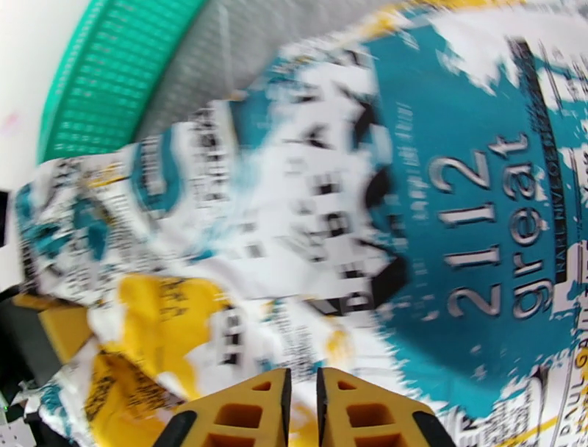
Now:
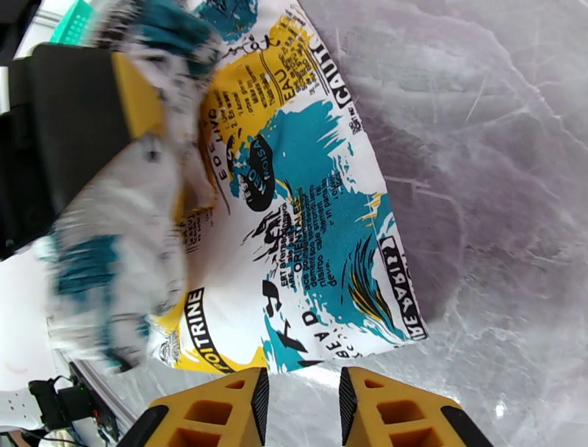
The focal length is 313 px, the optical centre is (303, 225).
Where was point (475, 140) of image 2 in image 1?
out of view
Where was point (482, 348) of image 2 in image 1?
out of view
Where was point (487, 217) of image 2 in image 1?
out of view
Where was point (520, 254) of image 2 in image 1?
out of view
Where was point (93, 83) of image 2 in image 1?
moved
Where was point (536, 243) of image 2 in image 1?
out of view
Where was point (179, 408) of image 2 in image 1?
on the gripper
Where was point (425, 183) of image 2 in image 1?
out of view
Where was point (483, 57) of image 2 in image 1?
out of view
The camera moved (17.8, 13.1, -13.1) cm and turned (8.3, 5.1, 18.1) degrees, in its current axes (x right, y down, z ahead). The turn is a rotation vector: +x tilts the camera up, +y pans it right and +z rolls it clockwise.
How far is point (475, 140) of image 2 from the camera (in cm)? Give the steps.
Match in image 1: out of view, so can't triangulate
Estimated depth ≈ 13.2 cm
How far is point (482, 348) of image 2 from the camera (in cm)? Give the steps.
Match in image 1: out of view, so can't triangulate
Estimated depth ≈ 12.6 cm
